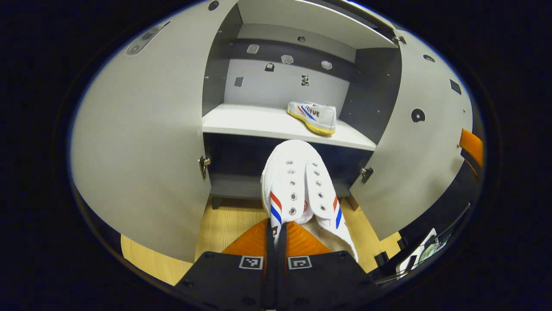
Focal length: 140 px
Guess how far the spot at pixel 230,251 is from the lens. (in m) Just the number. 0.066
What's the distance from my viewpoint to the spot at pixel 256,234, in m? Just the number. 0.093
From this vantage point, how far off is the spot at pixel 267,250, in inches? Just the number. 2.8
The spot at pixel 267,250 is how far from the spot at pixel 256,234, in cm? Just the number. 2.3
